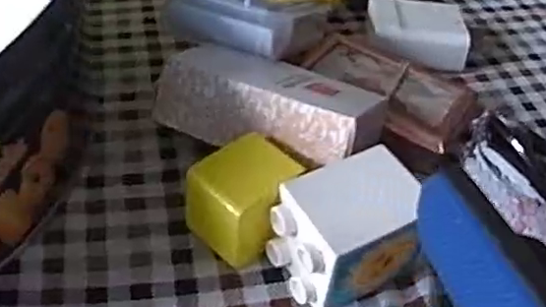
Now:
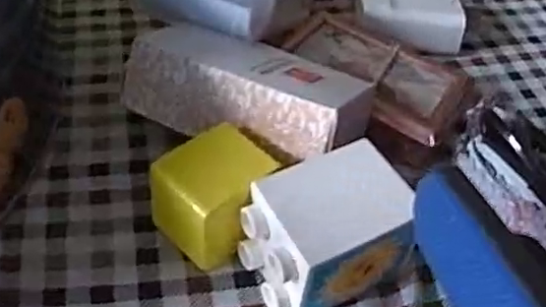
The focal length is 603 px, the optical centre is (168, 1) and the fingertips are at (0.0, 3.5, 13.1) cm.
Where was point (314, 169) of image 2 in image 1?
[335, 173]
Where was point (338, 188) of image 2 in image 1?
[358, 189]
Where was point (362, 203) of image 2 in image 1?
[380, 202]
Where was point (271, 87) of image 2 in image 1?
[294, 99]
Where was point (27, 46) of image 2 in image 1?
[66, 66]
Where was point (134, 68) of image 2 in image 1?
[166, 85]
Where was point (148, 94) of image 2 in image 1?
[179, 109]
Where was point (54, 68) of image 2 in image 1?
[87, 87]
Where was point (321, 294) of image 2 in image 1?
[346, 284]
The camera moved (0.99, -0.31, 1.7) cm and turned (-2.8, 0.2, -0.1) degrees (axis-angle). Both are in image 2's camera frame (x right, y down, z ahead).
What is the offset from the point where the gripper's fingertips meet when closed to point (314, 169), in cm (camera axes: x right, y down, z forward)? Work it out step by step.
Match in image 1: (335, 173)
Lens distortion: noticeable, but triangulation still works here
Corrected for the turn = (335, 173) rotated by (2.8, -0.2, 0.1) degrees = (330, 142)
Disparity in y = 142 - 169 = -27 px
Pixels from centre = 142 - 1 = 141 px
Depth = (focal length * move down - pixels from centre * move ahead) / disparity = (603 * (-0.31) - 141 * 1.7) / (-27) = (-186.93 - 239.7) / (-27) = -426.63 / (-27) = 15.8 cm
Right of the camera ≈ 4.0 cm
Down from the camera ≈ 4.6 cm
Offset = (right, down, depth) - fingertips = (4.0, 4.6, 15.8) - (0.0, 3.5, 13.1) = (4.0, 1.1, 2.7) cm
Between the fingers? no
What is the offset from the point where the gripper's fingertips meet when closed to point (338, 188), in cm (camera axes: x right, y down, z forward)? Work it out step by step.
Match in image 1: (358, 189)
Lens distortion: noticeable, but triangulation still works here
Corrected for the turn = (358, 189) rotated by (2.8, -0.2, 0.1) degrees = (353, 157)
Disparity in y = 157 - 188 = -31 px
Pixels from centre = 157 - 1 = 156 px
Depth = (focal length * move down - pixels from centre * move ahead) / disparity = (603 * (-0.31) - 156 * 1.7) / (-31) = (-186.93 - 265.2) / (-31) = -452.13 / (-31) = 14.6 cm
Right of the camera ≈ 4.4 cm
Down from the camera ≈ 4.8 cm
Offset = (right, down, depth) - fingertips = (4.4, 4.8, 14.6) - (0.0, 3.5, 13.1) = (4.4, 1.3, 1.5) cm
Between the fingers? maybe
